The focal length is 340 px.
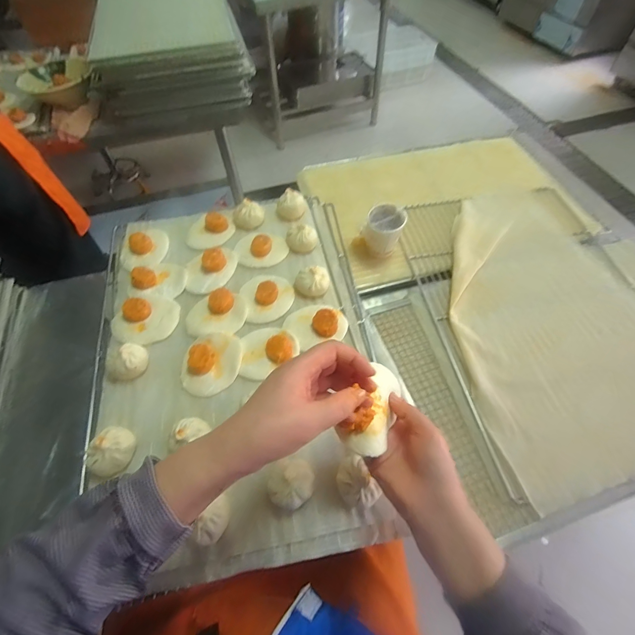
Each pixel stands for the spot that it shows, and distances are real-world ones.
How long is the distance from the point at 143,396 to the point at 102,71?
94.9 cm

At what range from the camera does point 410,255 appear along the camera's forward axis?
0.706 m

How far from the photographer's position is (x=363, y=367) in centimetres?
30.0

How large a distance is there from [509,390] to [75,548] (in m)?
0.558

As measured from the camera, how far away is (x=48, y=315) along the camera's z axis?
27.35 inches

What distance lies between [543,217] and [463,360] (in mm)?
410

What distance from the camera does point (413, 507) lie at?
31.8 centimetres

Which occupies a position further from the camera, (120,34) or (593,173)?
(593,173)

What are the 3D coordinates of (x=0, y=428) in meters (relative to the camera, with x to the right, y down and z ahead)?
(-0.521, 0.183, 0.564)

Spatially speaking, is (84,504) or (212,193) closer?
(84,504)

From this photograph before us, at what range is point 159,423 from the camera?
18.79 inches

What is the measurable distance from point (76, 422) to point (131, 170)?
208.7 centimetres

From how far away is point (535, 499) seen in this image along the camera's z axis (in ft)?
1.517

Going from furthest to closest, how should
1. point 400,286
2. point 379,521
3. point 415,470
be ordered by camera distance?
1. point 400,286
2. point 379,521
3. point 415,470

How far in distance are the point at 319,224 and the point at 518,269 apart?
1.300 ft

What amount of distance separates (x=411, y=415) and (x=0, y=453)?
649mm

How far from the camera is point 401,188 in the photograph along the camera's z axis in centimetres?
82.1

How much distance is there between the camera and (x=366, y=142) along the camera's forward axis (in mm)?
2468

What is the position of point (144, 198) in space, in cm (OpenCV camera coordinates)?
(-106.1, -73.0, 210.8)

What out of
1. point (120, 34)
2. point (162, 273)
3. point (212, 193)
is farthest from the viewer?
point (212, 193)

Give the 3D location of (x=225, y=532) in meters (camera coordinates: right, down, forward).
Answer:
(-0.106, 0.249, 0.397)

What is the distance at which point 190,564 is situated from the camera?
1.261 ft
